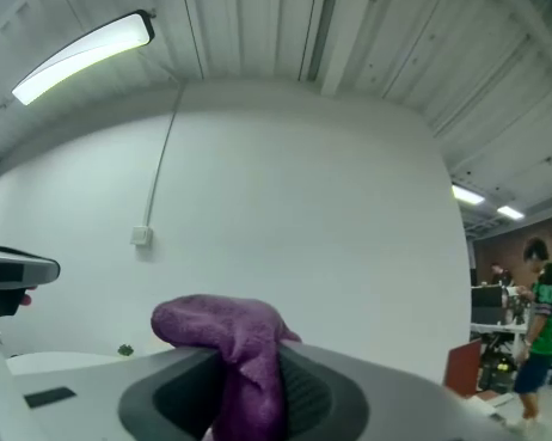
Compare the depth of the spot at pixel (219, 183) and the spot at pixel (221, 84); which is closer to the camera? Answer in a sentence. When the spot at pixel (219, 183) and the spot at pixel (221, 84) are compared by distance to the camera, the closer is the spot at pixel (219, 183).
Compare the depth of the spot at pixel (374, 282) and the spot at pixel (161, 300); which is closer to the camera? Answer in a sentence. When the spot at pixel (374, 282) and the spot at pixel (161, 300) are compared by distance to the camera, the closer is the spot at pixel (161, 300).
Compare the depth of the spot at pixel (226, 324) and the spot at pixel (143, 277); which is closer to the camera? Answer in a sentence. When the spot at pixel (226, 324) and the spot at pixel (143, 277) are compared by distance to the camera, the closer is the spot at pixel (226, 324).
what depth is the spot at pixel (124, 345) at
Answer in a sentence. Looking through the camera, the spot at pixel (124, 345) is about 0.476 meters away.
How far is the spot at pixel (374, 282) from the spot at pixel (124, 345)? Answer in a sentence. The straight-line distance between the spot at pixel (374, 282) and the spot at pixel (124, 345) is 1.175 meters.
